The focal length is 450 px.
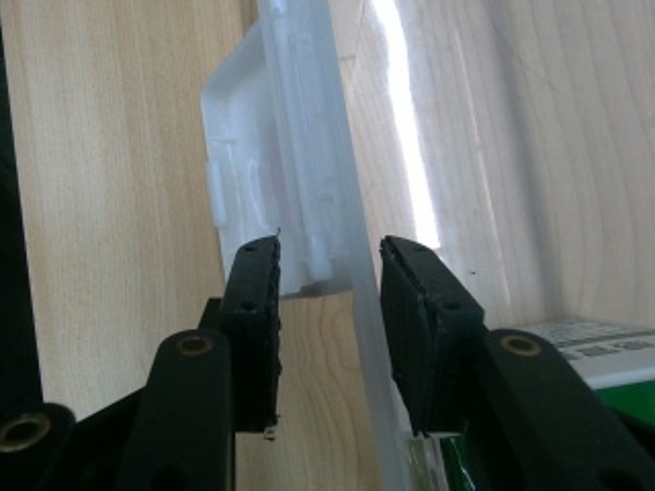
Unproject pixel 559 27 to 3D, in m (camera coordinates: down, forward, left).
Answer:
(-0.090, 0.190, -0.095)

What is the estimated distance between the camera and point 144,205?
0.600 ft

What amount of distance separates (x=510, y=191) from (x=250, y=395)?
0.145 meters

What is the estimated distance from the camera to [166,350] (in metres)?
0.067

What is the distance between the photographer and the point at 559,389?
62 millimetres

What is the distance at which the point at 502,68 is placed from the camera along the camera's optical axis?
188 mm

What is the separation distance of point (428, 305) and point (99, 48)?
7.43 inches

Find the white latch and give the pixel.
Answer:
(256, 174)

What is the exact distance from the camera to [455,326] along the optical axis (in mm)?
73

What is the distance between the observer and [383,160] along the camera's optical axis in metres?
0.185

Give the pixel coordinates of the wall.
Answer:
(342, 193)

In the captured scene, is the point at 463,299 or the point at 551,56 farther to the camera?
the point at 551,56

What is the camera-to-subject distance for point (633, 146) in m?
0.186

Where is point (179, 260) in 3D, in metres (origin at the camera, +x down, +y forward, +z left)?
(0.006, 0.181, 0.062)

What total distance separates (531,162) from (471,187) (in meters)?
0.026

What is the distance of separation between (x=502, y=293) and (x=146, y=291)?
0.473ft

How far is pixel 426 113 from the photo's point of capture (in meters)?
0.187

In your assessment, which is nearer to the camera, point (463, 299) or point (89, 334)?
point (463, 299)
